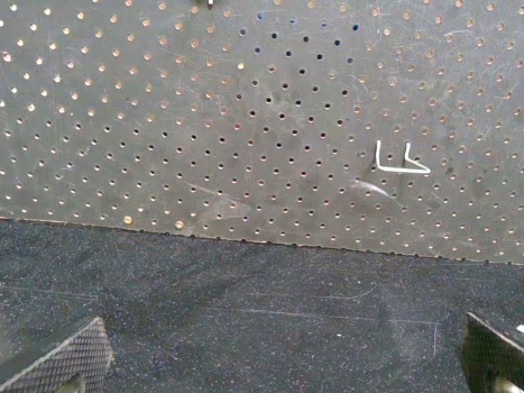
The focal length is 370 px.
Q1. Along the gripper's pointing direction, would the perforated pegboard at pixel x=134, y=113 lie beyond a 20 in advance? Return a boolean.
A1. False

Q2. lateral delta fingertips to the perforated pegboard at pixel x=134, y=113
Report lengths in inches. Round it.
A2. Left: 6 in.

